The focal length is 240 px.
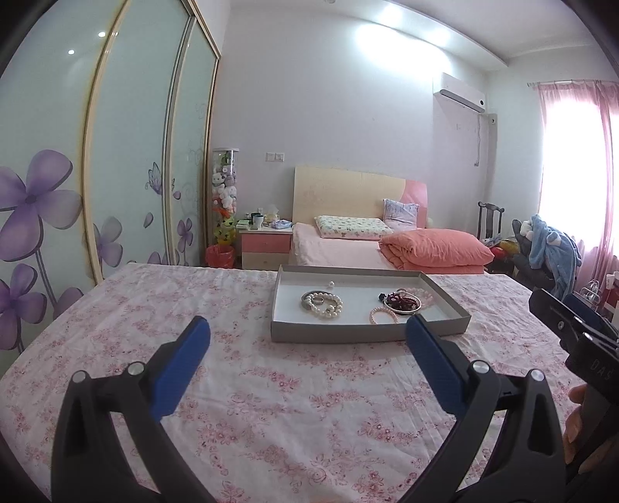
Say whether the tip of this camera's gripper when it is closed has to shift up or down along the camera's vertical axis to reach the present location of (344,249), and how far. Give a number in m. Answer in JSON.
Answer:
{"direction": "up", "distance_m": 0.057}

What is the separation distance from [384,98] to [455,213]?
5.517 ft

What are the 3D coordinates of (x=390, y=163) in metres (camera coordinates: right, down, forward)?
(0.891, -0.966, 2.353)

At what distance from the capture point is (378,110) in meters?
2.158

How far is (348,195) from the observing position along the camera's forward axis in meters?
2.330

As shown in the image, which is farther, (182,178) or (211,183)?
(211,183)

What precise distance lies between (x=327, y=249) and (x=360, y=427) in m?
1.544

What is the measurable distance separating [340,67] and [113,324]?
108.84 inches

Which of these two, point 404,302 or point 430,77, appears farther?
point 430,77

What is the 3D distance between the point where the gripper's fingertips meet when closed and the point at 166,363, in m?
0.081

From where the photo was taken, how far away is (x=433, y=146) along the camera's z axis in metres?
2.338

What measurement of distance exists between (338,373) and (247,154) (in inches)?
90.17

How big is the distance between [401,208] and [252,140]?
166.8cm

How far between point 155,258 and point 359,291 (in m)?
1.345

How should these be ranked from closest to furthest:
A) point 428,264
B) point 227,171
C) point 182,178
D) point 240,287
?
point 240,287
point 428,264
point 182,178
point 227,171

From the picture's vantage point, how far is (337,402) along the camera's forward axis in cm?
21.8

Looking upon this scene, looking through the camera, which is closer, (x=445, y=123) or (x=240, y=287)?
(x=240, y=287)

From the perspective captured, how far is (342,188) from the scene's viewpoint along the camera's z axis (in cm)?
230.7

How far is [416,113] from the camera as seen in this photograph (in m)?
2.198

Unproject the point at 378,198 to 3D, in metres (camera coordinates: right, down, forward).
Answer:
(0.727, -0.561, 2.372)

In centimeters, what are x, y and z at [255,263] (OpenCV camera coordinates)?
(-48.6, 9.9, 213.0)

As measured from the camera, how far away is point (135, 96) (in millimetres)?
769

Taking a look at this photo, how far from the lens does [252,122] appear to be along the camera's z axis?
206.1 cm

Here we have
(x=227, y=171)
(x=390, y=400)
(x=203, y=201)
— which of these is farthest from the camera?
(x=203, y=201)

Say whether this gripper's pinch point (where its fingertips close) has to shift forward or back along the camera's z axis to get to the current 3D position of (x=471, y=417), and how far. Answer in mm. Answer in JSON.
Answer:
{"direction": "back", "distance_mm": 89}

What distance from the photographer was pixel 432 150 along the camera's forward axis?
92.63 inches

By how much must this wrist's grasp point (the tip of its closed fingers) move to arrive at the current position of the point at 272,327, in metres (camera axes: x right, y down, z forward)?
(-0.048, 0.064, 0.171)
